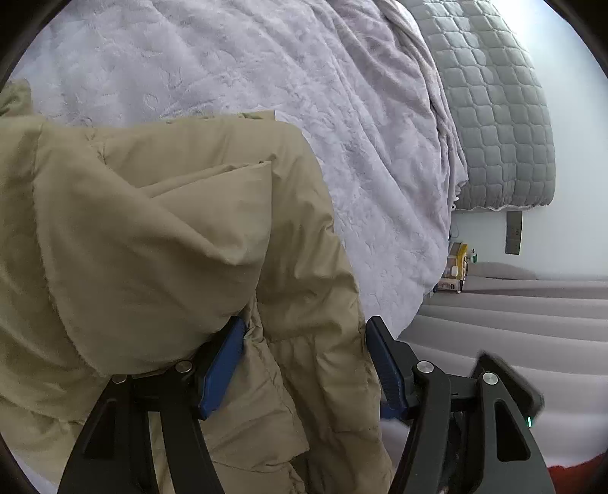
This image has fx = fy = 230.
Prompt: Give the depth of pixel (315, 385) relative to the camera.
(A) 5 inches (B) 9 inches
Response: (A)

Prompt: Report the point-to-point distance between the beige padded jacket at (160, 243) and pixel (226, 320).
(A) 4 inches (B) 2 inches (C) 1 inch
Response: (B)

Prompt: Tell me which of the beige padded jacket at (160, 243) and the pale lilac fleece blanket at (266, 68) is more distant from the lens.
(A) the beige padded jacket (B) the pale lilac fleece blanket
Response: (B)

